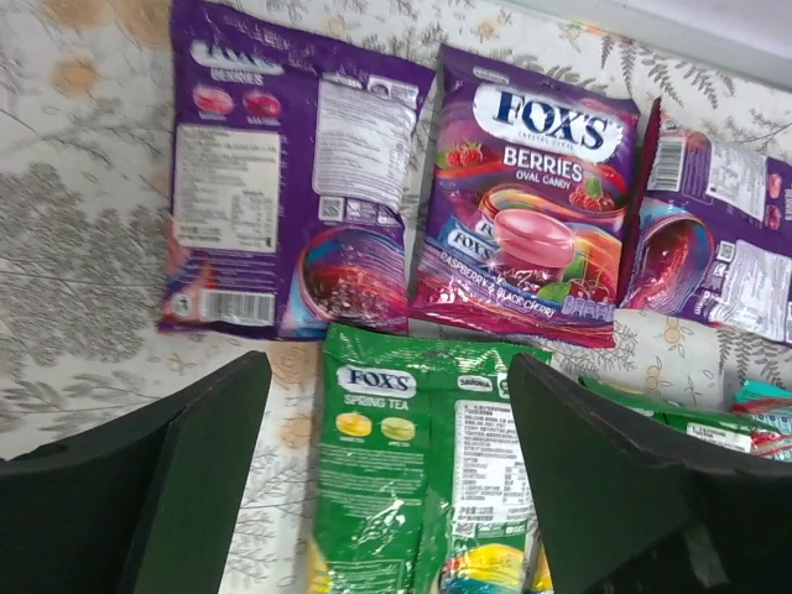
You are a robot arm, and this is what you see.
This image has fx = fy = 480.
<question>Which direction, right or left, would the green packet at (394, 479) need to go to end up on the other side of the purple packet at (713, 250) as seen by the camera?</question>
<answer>Right</answer>
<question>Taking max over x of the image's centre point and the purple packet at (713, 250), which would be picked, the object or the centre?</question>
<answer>The object</answer>
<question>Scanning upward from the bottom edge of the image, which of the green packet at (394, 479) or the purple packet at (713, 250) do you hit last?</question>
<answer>The purple packet</answer>
